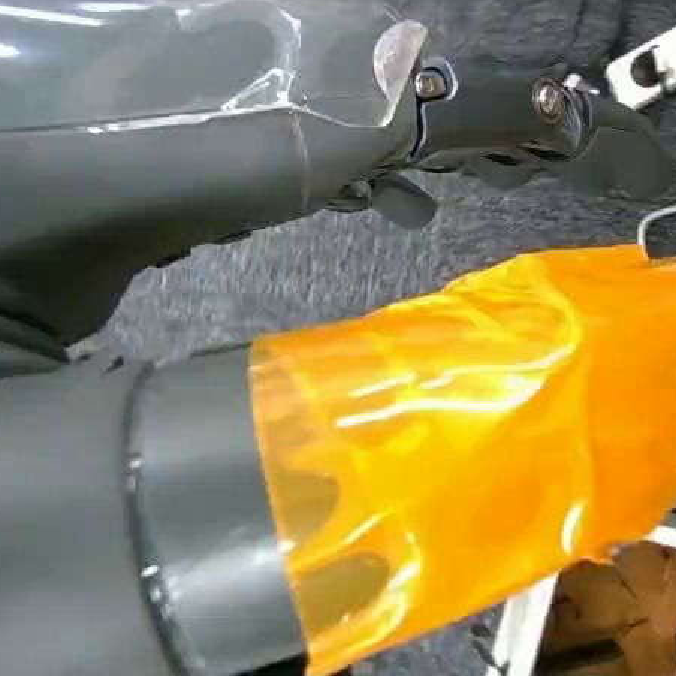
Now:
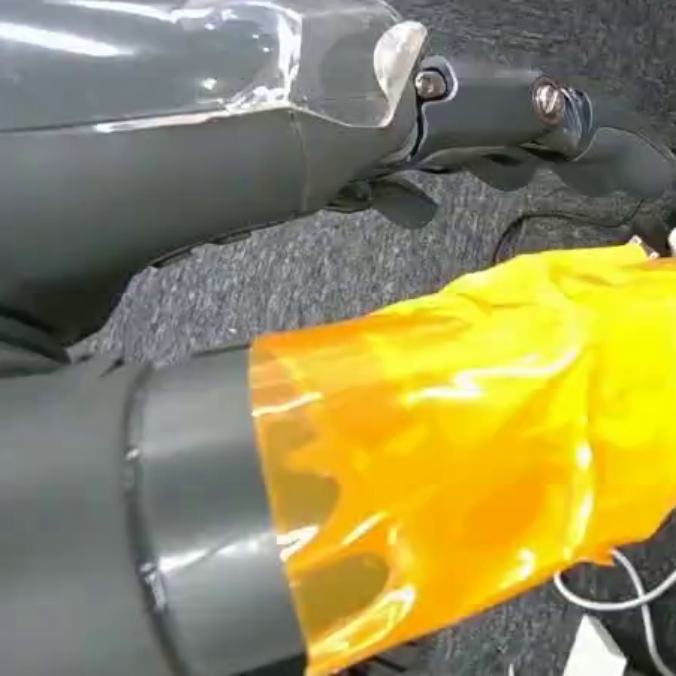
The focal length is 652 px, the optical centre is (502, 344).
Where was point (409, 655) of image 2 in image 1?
hidden
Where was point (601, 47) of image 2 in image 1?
out of view
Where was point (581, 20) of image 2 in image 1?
out of view
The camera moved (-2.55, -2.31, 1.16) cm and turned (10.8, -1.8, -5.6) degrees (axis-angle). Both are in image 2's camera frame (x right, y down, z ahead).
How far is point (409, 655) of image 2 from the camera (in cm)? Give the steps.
Match in image 1: hidden, so can't triangulate
Depth by eye ≈ 58.3 cm
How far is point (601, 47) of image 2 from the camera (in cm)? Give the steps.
Match in image 1: out of view, so can't triangulate
Depth by eye ≈ 74.5 cm
